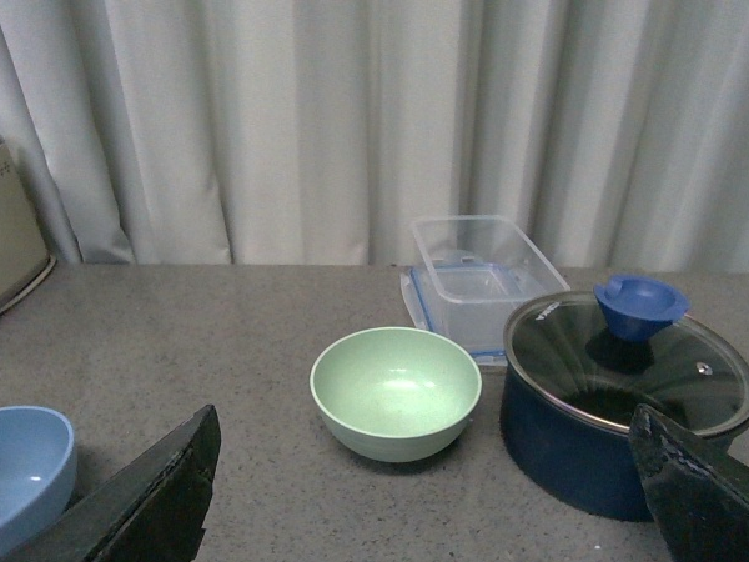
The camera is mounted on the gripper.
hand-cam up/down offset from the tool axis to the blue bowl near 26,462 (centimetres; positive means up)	-22.2
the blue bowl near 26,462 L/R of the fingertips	left
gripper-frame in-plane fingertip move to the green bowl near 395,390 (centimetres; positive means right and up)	(0.9, -22.5)
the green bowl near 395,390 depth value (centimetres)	45.5
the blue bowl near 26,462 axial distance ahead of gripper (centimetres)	18.8
